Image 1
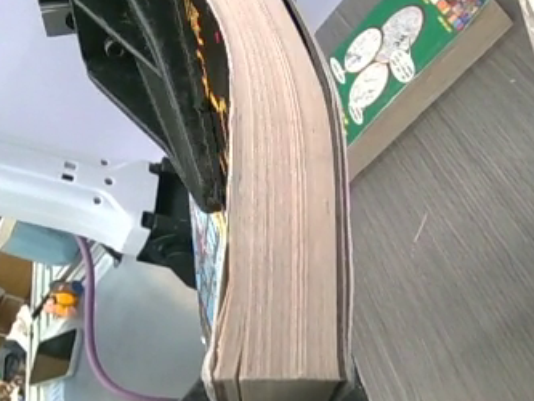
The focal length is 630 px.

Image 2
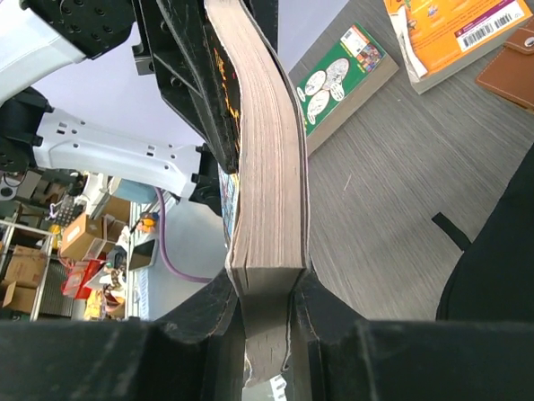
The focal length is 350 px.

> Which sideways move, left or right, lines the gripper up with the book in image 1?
Right.
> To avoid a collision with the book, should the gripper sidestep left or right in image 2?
Left.
